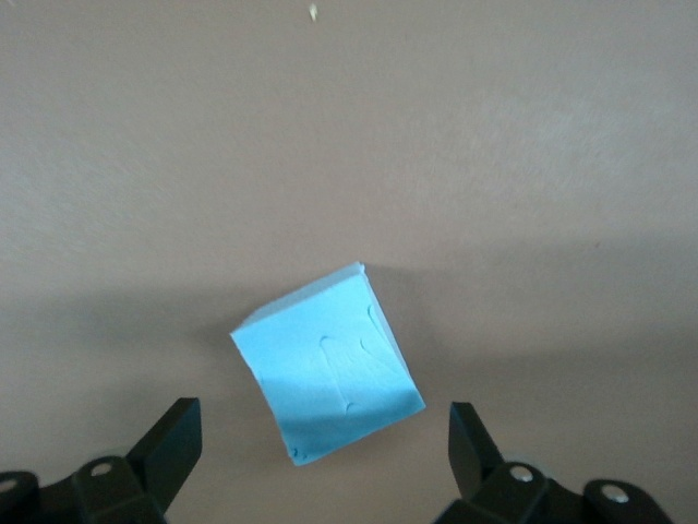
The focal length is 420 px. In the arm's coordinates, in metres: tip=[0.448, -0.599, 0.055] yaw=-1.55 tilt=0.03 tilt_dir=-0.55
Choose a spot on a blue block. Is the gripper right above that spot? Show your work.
Blue block: at (327, 366)
Going straight down, the gripper lands at: (325, 426)
Error right in the image ≈ 0.002 m
Error up in the image ≈ 0.025 m
Image right, in the arm's axes = (cos(yaw), sin(yaw)) = (cos(-1.55), sin(-1.55)) = (0.021, -1.000)
Image up, in the arm's axes = (-sin(yaw), cos(yaw)) = (1.000, 0.021)
Move = error right * image right + error up * image up = 0.002 * (0.021, -1.000) + 0.025 * (1.000, 0.021) = (0.025, -0.001) m
Target = tip + move = (0.448, -0.599) + (0.025, -0.001) = (0.473, -0.600) m
Length of the move = sqrt(0.025^2 + (-0.001)^2) = 0.025 m
Lined up (within 0.02 m)? 0.025 >= 0.02, so no
